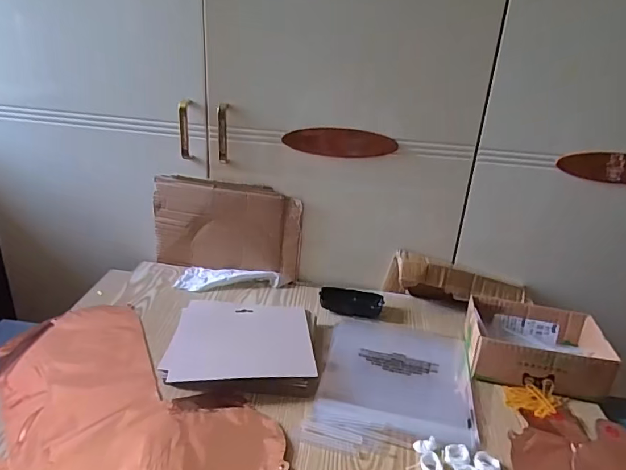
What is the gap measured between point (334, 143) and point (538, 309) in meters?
0.439

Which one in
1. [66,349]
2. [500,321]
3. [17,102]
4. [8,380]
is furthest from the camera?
[17,102]

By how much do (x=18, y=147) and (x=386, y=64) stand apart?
0.812 m

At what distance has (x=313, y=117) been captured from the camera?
785 millimetres

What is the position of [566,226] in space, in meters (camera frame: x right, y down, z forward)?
(0.499, -0.018, 0.890)

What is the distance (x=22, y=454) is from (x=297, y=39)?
679mm

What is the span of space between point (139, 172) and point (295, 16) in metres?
0.685

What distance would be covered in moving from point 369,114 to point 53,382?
2.038 ft

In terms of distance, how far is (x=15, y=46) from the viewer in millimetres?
958

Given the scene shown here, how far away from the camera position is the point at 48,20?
0.995 meters

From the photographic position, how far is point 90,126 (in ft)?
3.654

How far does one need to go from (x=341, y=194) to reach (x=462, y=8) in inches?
13.86

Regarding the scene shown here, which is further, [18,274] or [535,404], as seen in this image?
[18,274]

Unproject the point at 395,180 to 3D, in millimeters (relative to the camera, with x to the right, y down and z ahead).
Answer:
(148, -98, 809)

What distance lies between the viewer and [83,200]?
3.742 ft

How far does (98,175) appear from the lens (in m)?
1.151

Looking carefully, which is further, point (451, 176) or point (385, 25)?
point (451, 176)

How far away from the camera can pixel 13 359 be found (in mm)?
646

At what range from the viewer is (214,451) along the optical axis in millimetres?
512

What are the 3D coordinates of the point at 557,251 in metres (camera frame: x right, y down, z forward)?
(0.491, 0.033, 0.907)

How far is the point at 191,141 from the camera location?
0.801 metres

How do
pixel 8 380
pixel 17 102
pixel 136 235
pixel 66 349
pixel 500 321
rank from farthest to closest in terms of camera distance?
pixel 136 235 → pixel 17 102 → pixel 500 321 → pixel 66 349 → pixel 8 380

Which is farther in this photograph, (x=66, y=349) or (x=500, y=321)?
(x=500, y=321)
